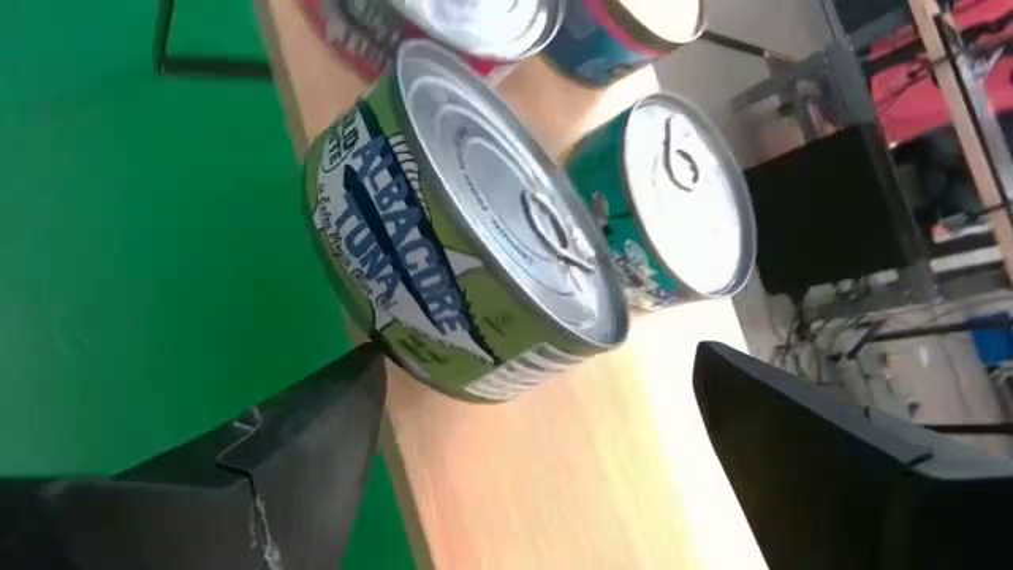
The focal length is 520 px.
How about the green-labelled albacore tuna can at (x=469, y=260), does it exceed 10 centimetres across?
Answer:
no
